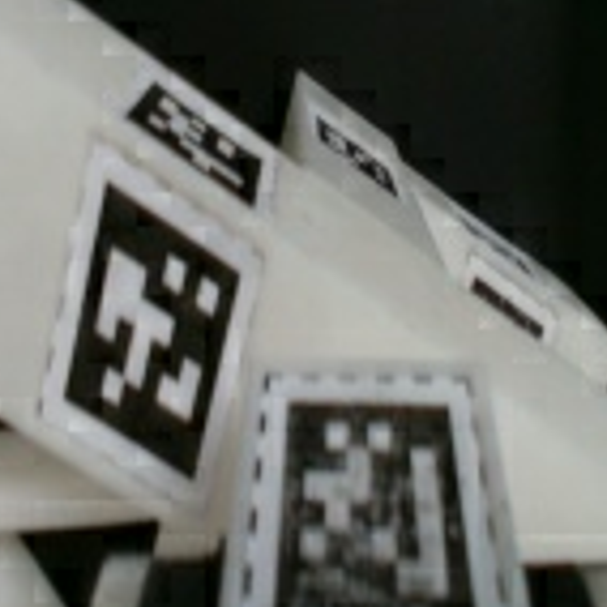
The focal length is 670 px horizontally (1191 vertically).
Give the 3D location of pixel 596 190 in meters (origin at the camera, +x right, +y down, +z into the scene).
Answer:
(0.085, -0.019, 0.195)

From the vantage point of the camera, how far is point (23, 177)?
0.098m

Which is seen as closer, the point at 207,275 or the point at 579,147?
the point at 207,275

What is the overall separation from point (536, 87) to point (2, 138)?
0.144m

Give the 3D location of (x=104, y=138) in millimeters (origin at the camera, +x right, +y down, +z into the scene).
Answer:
(-29, -13, 97)

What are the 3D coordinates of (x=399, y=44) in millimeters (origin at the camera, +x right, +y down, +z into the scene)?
(27, -41, 186)

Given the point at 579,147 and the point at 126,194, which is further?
the point at 579,147

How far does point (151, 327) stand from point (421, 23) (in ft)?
0.362

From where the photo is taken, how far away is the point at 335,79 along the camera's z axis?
187 millimetres

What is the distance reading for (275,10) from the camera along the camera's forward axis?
18.3 cm

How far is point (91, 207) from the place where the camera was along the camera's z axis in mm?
99

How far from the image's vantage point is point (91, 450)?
10.4cm

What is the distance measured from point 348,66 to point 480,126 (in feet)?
0.129

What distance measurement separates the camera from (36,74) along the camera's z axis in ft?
0.314

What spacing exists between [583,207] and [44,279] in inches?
6.05

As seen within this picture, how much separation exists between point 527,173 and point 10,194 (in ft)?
0.472

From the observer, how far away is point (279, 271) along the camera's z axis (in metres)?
0.095

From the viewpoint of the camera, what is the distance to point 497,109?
19.0cm

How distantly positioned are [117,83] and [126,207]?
0.012 m

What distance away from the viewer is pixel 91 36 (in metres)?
0.109

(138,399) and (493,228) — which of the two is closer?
(138,399)
